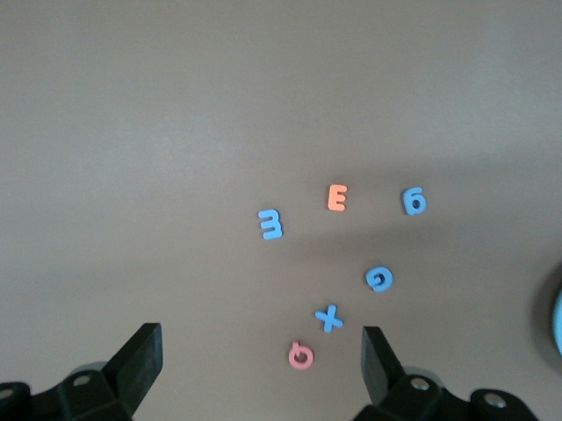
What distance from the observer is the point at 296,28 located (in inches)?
15.82

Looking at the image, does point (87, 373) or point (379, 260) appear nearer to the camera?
point (87, 373)

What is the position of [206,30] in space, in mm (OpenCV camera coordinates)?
(-92, -220, 404)

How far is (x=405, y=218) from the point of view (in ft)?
1.42

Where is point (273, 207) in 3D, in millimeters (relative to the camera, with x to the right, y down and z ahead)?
(-13, -9, 434)

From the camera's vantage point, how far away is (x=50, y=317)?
46.1cm

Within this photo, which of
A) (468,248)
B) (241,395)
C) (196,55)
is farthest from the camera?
(241,395)

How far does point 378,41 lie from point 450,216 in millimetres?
233

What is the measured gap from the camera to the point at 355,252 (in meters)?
0.44

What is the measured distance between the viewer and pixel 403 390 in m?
0.10

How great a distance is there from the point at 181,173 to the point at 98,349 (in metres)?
0.27

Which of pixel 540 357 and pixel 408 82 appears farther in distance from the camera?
pixel 540 357

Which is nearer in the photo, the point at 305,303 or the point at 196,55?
the point at 196,55

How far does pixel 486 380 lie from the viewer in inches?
18.31

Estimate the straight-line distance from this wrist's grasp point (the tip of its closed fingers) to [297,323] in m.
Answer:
0.31

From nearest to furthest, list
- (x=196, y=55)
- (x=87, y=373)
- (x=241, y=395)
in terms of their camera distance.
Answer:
(x=87, y=373) → (x=196, y=55) → (x=241, y=395)

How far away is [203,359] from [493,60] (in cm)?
53.2

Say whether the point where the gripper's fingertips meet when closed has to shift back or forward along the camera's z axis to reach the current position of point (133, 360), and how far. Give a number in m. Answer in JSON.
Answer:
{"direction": "back", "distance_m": 0.039}

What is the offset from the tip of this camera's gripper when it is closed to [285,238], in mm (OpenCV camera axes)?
(13, -31, 276)

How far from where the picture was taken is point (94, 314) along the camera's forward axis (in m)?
0.46

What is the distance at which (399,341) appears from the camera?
1.504ft

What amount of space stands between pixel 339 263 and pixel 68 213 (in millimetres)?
359

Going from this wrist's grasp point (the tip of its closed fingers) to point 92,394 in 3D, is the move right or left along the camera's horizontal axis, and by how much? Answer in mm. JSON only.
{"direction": "left", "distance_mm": 49}

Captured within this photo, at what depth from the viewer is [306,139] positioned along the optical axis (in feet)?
1.38

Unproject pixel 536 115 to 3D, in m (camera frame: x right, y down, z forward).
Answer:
(0.308, -0.121, 0.412)

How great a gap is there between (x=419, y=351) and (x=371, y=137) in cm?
29.5

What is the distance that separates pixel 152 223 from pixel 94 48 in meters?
0.22
